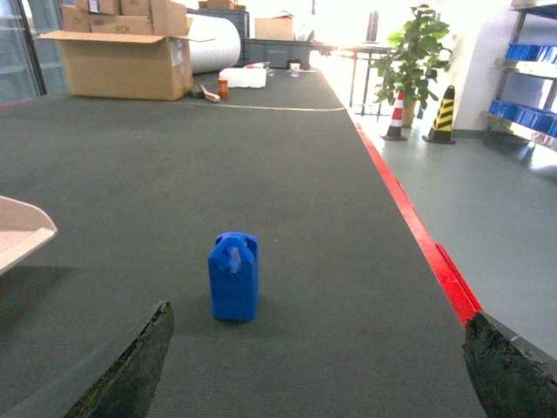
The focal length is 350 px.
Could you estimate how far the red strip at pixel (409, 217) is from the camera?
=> 0.623 meters
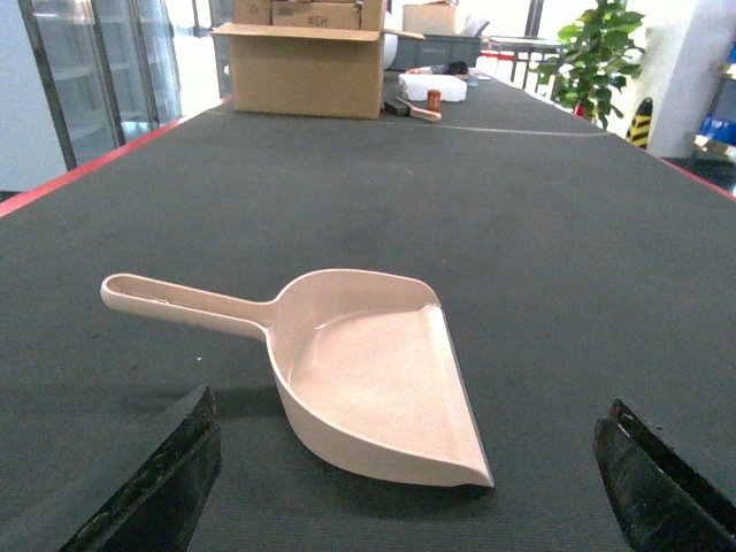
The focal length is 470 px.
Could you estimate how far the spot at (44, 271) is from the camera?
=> 0.534 meters
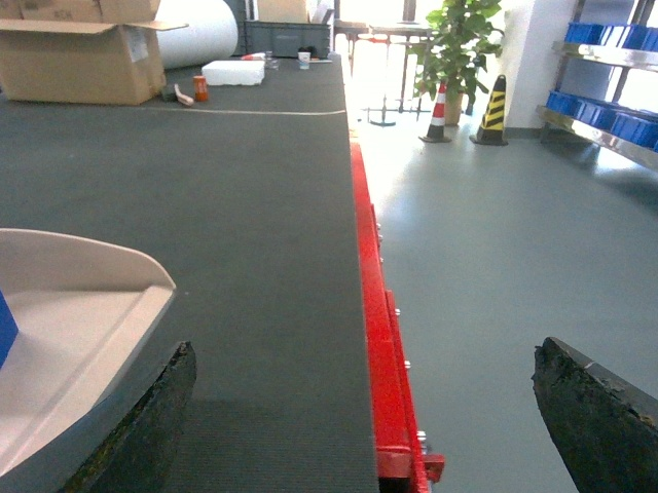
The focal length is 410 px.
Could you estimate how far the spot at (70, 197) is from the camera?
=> 0.749 meters
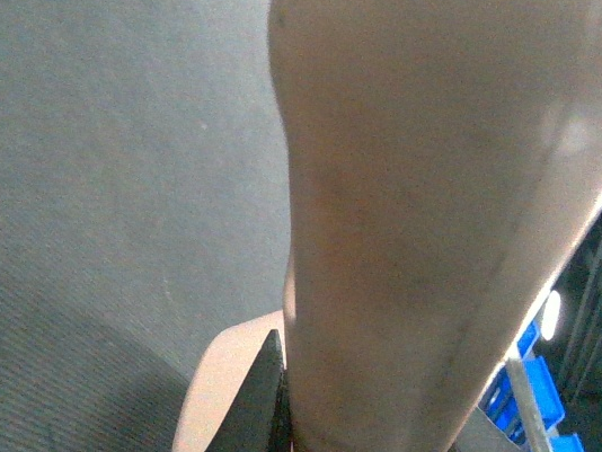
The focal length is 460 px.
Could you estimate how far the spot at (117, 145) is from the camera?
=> 0.236 meters
